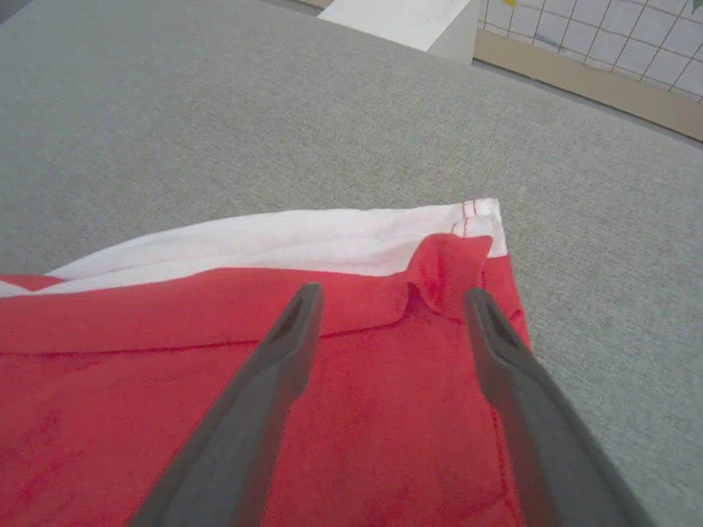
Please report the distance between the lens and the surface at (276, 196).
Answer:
approximately 195mm
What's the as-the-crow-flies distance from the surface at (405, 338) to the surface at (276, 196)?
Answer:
approximately 103mm
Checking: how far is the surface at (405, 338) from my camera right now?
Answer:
approximately 147mm
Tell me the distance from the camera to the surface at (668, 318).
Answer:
approximately 140mm
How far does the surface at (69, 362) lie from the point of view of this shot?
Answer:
approximately 154mm
